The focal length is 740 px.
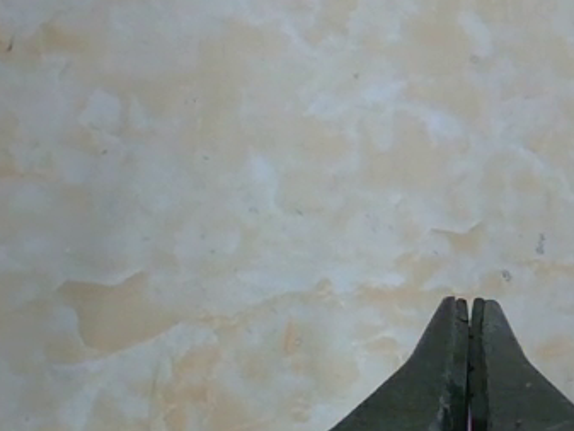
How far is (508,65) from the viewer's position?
0.362 metres

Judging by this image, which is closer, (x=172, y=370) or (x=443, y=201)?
(x=172, y=370)

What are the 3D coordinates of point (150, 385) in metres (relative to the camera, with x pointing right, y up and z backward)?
(-0.048, -0.063, -0.291)

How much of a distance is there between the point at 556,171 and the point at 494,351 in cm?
26.7

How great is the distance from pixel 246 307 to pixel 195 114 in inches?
3.24

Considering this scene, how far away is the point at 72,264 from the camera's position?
11.71 inches

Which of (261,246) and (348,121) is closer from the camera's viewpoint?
(261,246)

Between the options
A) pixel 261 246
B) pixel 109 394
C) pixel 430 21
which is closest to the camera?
pixel 109 394

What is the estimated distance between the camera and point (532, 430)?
0.259 feet

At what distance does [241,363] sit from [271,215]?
0.202 feet

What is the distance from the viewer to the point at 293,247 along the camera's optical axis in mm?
315

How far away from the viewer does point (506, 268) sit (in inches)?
13.11

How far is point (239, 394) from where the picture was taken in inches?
11.67

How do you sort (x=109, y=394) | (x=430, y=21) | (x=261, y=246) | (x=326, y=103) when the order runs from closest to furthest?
(x=109, y=394) → (x=261, y=246) → (x=326, y=103) → (x=430, y=21)

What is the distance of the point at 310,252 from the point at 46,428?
0.114 meters

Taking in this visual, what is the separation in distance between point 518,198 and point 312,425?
144 millimetres

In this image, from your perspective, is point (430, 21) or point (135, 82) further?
point (430, 21)

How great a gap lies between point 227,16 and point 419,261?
0.136m

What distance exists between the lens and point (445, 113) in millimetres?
347

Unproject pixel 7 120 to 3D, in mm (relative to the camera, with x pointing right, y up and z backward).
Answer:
(-101, 35, -306)

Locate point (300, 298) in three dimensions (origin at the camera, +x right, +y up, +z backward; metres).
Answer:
(0.007, -0.034, -0.311)

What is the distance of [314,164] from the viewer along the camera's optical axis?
0.327 m

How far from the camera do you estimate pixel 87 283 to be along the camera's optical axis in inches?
11.68
